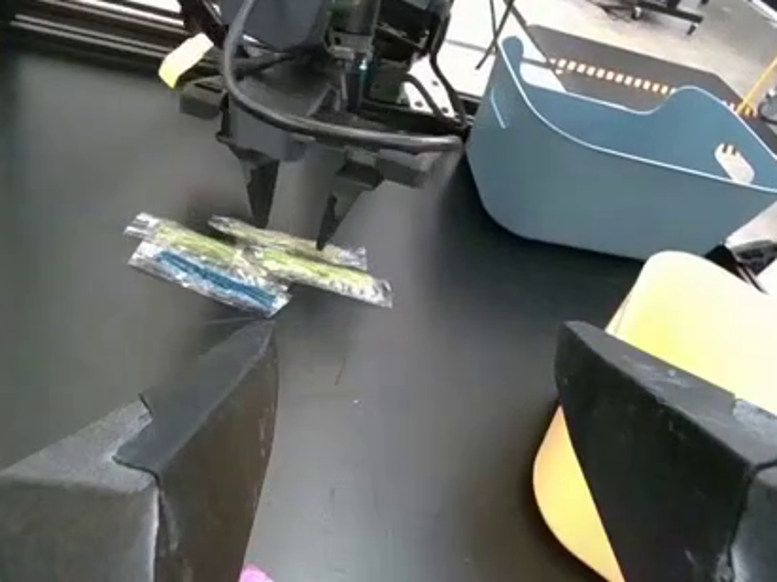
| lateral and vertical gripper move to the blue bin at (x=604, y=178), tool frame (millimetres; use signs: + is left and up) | [-188, -69] |
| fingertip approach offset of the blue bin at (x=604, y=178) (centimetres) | 39 |
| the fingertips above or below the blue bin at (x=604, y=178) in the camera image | below |
